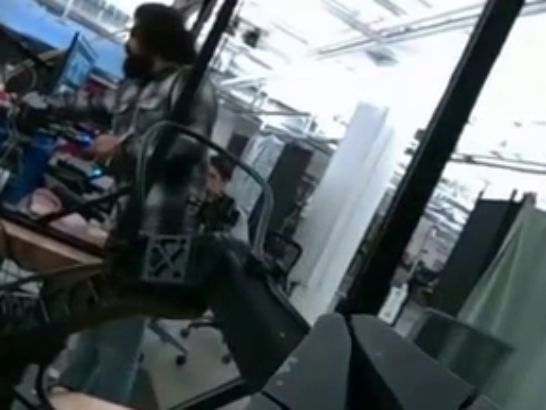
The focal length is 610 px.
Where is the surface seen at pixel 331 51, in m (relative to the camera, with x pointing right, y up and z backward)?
(0.509, 1.307, -5.323)

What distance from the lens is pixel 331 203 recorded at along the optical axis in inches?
196.87

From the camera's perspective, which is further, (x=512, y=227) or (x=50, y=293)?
(x=512, y=227)

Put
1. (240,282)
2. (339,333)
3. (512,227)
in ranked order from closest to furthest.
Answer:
(339,333)
(240,282)
(512,227)

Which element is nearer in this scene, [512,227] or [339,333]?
[339,333]

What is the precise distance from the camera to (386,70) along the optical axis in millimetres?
5173

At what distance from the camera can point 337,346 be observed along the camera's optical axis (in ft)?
0.290

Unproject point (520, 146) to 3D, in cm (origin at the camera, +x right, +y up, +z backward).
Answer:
(183.5, 43.2, -447.5)

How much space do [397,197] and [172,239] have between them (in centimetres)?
32.5

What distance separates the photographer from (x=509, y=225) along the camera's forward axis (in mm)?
3242

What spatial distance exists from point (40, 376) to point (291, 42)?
4.934m

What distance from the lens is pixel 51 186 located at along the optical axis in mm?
2102

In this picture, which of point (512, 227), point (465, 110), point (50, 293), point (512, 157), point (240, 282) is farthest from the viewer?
point (512, 157)

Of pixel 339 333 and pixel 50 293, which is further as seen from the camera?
pixel 50 293

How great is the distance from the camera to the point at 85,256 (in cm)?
177.7

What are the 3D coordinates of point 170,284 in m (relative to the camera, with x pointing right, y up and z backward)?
(-0.089, -0.070, -0.540)

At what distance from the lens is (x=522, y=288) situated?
2.858 meters

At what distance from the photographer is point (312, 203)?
5.118m

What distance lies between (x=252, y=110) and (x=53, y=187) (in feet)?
11.240

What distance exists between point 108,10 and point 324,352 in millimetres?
5559

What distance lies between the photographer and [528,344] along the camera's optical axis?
261.5 cm

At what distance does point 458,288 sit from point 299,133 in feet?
8.134

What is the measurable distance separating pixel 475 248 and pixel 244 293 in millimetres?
3034
